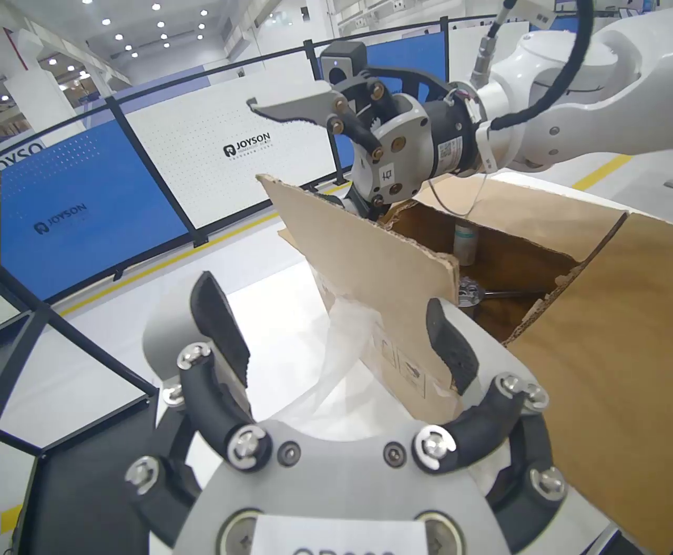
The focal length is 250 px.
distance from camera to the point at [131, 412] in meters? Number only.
0.62
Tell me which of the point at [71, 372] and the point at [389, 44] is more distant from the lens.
point at [389, 44]
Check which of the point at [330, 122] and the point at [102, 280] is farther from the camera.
point at [102, 280]
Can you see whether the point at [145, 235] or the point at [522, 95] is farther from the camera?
point at [145, 235]
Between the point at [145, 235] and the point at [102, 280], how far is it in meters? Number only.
0.58
